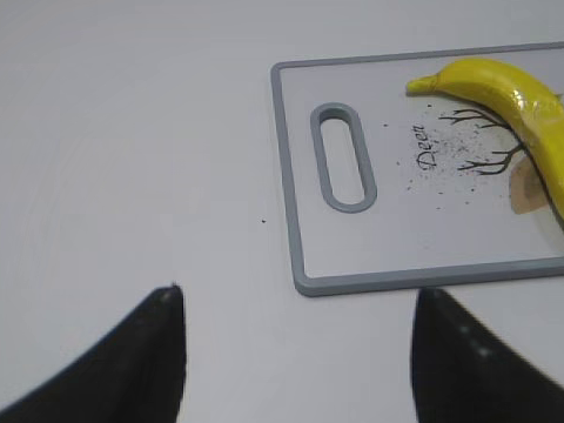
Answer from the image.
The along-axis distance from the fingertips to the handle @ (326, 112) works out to 36.5 cm.
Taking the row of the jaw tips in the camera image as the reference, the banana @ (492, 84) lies above it.
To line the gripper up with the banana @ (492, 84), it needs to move 15.5 cm right.
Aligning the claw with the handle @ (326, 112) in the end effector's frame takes 2.6 cm right and 4.4 cm down.
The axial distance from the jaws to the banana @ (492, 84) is 35.0 cm.
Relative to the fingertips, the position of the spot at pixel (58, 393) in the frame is lower.
